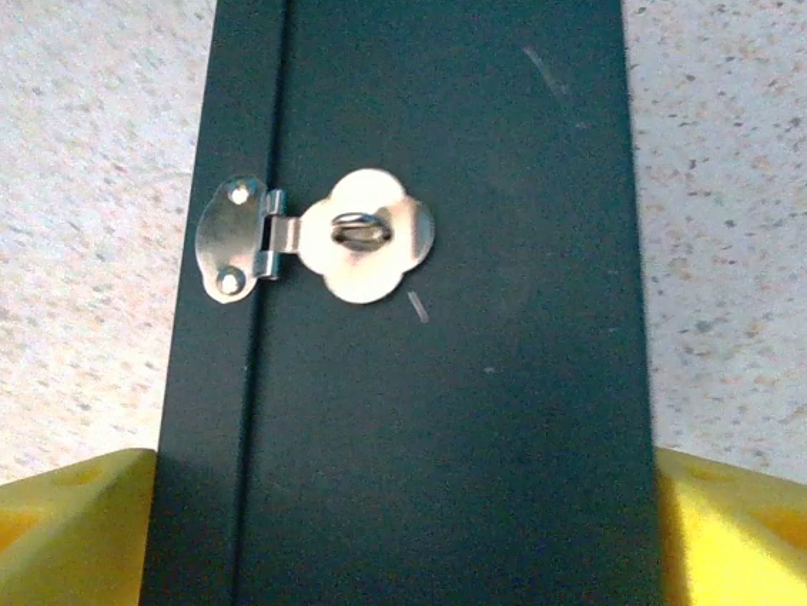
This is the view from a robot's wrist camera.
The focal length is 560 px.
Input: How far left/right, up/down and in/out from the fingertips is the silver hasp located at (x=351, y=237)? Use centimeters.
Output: left: 0.6, up: 3.7, forward: 1.4
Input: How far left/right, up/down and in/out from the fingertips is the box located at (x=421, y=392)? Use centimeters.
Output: right: 0.5, up: 1.8, back: 0.0
